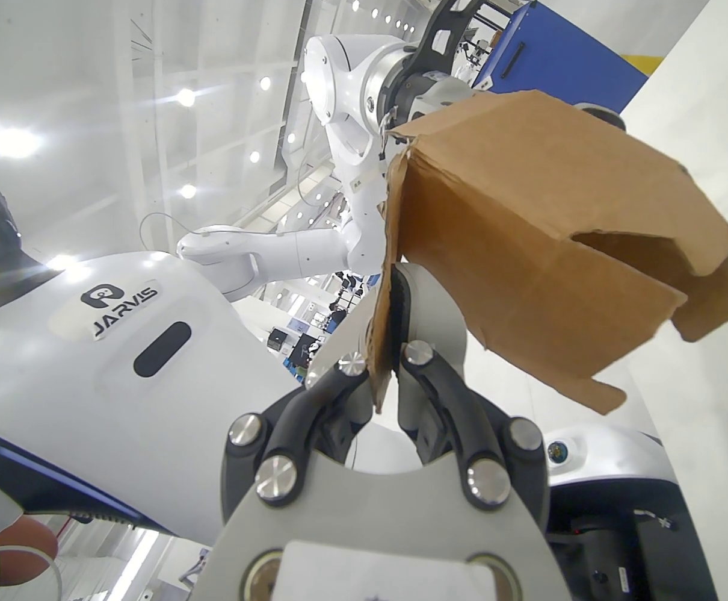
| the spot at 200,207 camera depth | 481 centimeters. |
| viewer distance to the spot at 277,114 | 502 centimeters. |
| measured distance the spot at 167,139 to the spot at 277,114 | 207 centimeters. |
